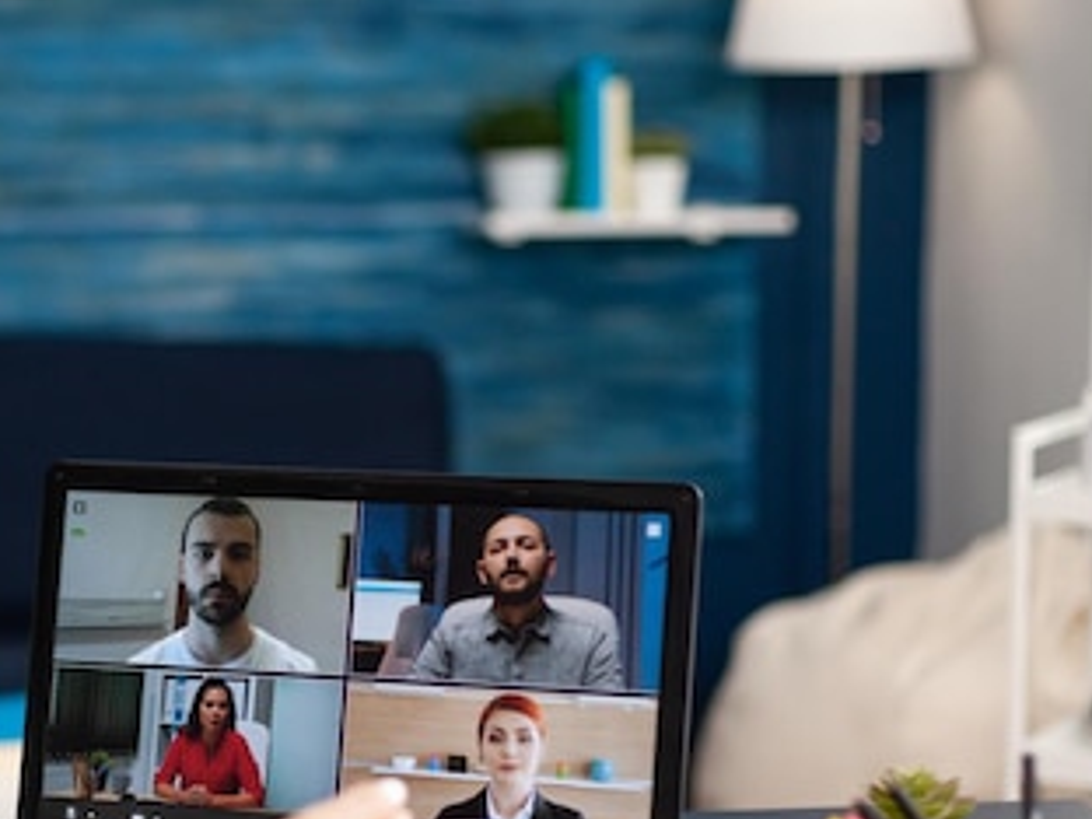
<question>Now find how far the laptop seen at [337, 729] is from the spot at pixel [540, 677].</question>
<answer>Around 0.11m, point to point.</answer>
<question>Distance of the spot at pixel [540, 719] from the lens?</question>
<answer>Approximately 2.42m.</answer>
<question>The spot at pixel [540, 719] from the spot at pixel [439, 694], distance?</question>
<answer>Roughly 0.05m.</answer>
